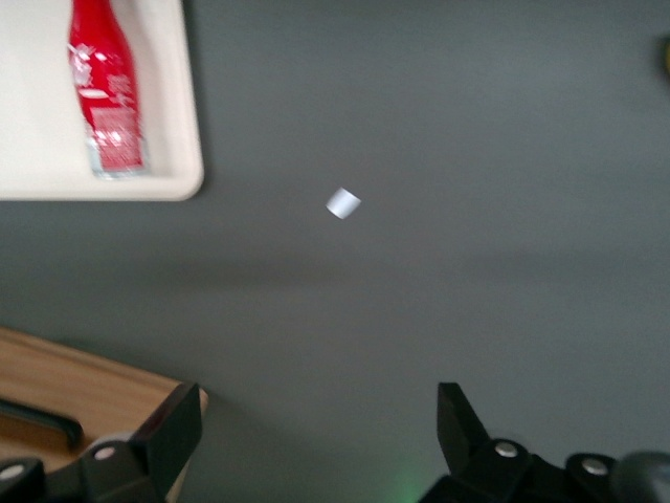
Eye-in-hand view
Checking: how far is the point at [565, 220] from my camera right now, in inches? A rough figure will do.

~18 inches.

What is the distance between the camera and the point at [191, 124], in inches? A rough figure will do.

~16 inches.

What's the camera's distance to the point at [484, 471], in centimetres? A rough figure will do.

~9 centimetres.

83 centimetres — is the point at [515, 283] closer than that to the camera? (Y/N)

Y.

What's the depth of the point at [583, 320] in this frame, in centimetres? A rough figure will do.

~50 centimetres.

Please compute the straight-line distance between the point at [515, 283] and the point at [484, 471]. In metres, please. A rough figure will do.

~0.43 metres.

